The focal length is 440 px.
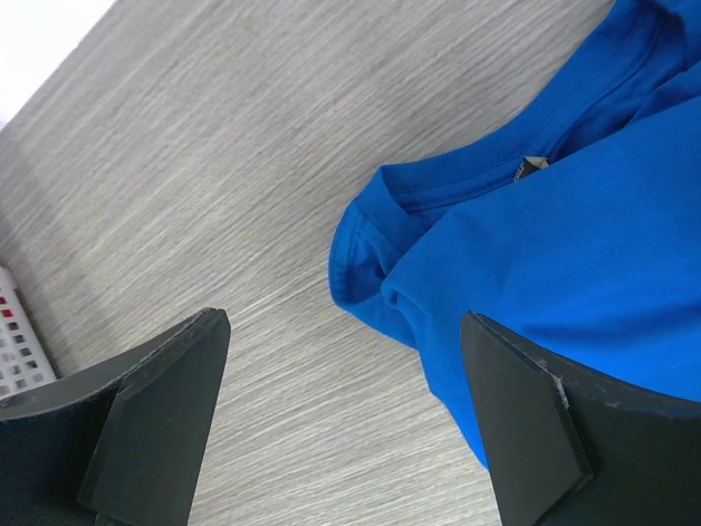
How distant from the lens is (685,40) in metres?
0.166

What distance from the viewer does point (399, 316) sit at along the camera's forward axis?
0.212 meters

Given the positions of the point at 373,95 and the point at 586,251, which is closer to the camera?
the point at 586,251

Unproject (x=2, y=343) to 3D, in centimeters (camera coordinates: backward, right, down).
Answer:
(-30.4, -24.2, 5.6)

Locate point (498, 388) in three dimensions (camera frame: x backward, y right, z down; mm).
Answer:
(-112, 38, 32)

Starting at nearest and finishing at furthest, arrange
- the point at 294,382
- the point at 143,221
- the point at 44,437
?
the point at 44,437 → the point at 294,382 → the point at 143,221

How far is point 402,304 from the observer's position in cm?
18.7

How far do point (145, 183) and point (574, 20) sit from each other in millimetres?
257

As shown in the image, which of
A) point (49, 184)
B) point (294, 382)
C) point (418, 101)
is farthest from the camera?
point (49, 184)

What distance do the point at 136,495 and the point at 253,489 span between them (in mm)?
235

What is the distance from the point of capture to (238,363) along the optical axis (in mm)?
282

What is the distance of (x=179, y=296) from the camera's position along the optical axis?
291mm

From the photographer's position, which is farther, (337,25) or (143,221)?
(143,221)

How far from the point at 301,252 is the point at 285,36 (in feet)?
0.391

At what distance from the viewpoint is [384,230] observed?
0.215m

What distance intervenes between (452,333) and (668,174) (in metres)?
0.096

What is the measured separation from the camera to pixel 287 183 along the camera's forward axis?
0.826ft

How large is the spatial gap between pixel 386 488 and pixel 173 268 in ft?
0.632

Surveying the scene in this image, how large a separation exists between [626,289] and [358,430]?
16.6 centimetres

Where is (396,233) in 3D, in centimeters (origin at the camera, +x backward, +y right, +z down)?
(-21.5, 2.3, -1.4)

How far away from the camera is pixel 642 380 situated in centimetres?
16.9

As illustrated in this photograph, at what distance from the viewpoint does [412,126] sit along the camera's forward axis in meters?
0.223

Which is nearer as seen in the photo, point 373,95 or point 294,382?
point 373,95
